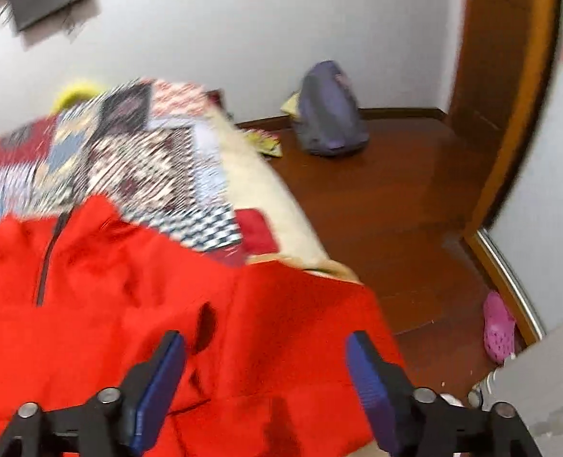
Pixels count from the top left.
(1) How far does the surface at (112, 103) lie from the point of view of this shot?
Solution: 587 mm
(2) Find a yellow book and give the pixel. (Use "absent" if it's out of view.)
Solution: absent
(3) What's the range from the camera to the surface at (267, 32)?
Solution: 1131 mm
(4) How far from the camera would you say the purple bag at (330, 114) is? (Use "absent" if it's out of view.)
Solution: 1239 mm
(5) What is the distance between the surface at (465, 106) and the pink shoe at (498, 330), measured point to point? (Use "absent" if it's out of view.)
Solution: 1338 mm
